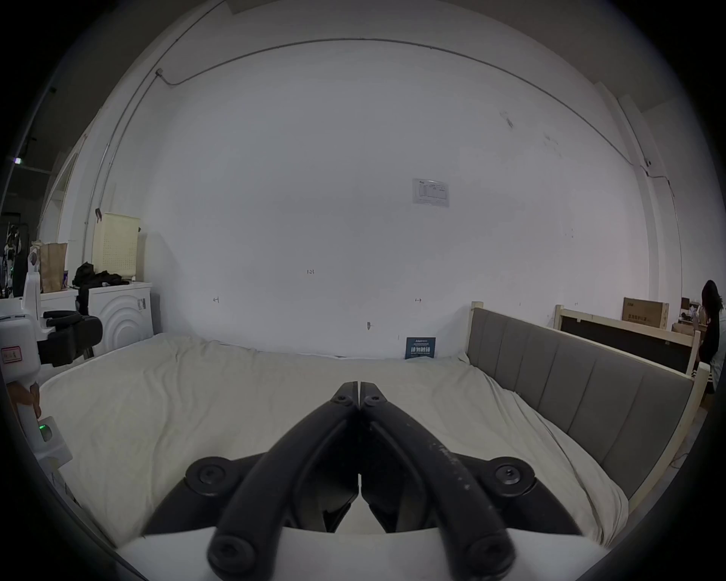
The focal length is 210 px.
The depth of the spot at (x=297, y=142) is 1113 mm.
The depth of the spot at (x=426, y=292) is 1188 mm.
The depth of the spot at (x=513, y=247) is 1173 mm.
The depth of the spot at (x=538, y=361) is 542 mm.
